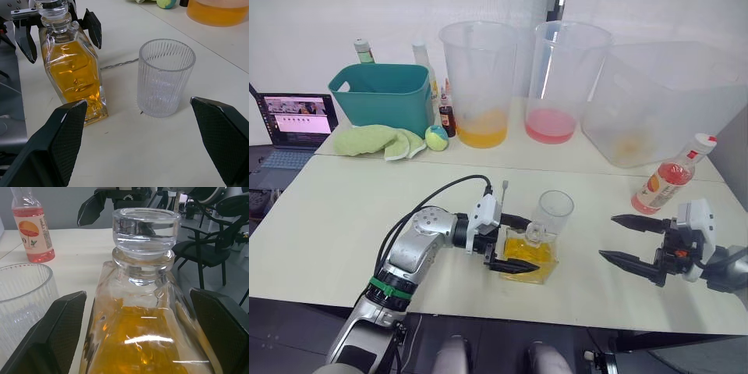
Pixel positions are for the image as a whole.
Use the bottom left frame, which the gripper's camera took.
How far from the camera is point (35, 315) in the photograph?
0.135 meters

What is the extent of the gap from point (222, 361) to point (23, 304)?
0.139m

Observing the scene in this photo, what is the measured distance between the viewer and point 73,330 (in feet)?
0.241

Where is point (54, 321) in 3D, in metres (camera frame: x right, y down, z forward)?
(-0.028, 0.017, 0.062)

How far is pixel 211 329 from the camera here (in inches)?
2.93

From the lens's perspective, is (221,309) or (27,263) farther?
(27,263)

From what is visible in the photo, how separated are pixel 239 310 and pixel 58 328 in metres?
0.077

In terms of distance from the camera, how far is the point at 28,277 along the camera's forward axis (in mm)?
173

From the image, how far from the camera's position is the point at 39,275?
17.3cm

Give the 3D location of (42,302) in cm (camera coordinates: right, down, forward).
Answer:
(-7.2, 2.0, 13.6)

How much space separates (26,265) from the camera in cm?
16.9

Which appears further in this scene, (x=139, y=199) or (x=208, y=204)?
(x=208, y=204)

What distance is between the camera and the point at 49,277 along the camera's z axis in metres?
0.144

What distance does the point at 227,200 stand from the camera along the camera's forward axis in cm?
27.6

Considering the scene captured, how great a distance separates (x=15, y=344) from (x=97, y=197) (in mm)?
190

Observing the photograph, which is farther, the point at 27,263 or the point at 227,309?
the point at 27,263

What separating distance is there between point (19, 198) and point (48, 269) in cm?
26.0
